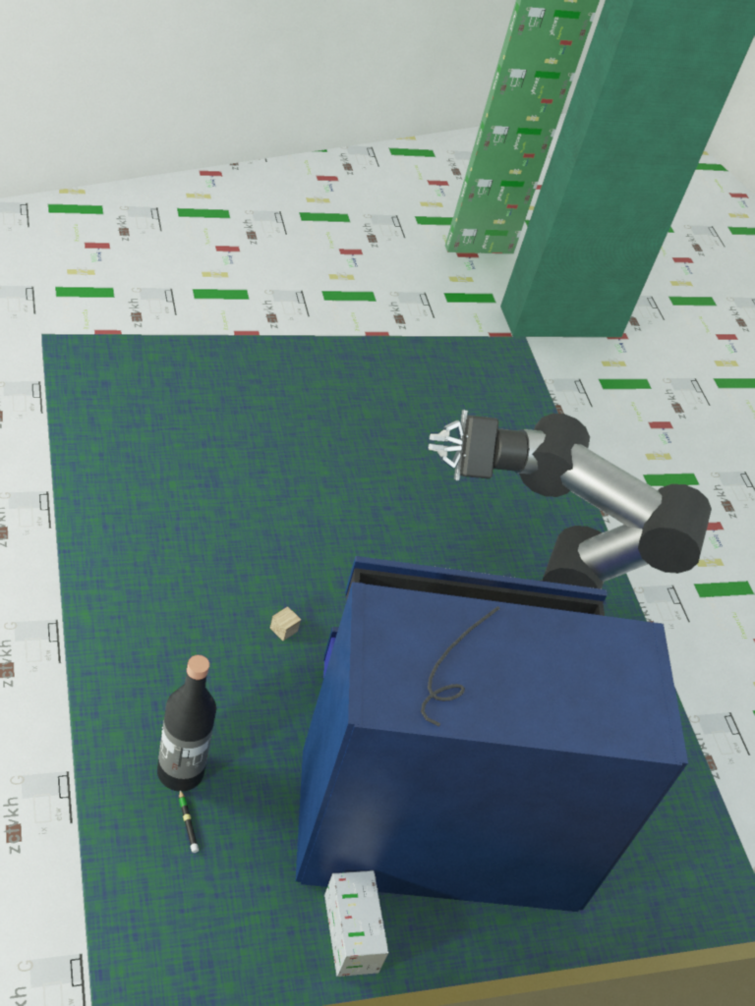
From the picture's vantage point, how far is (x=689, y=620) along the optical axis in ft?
11.028

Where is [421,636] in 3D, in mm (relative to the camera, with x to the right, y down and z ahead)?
(60, 184, 1789)

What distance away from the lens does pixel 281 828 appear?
2054mm

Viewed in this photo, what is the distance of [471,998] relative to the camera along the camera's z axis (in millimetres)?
1556

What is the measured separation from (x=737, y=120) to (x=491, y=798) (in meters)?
3.751

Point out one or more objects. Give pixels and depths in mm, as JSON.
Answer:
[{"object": "pen", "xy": [188, 822], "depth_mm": 2018}, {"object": "bottle", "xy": [187, 730], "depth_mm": 1930}]

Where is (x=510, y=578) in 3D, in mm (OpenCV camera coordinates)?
(213, 120, 2066)

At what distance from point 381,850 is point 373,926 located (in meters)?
0.110

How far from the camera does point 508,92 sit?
381.4 centimetres

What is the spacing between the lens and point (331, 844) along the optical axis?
1902 mm

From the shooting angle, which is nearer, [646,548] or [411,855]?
[411,855]

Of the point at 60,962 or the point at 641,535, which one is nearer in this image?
the point at 641,535

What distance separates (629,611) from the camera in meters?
2.508

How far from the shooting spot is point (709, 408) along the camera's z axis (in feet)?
12.996

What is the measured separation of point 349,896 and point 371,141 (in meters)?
3.248

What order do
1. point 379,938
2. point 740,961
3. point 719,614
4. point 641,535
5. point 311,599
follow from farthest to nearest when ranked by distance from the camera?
point 719,614, point 311,599, point 641,535, point 379,938, point 740,961

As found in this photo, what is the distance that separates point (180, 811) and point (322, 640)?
16.76 inches

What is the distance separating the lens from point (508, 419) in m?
2.812
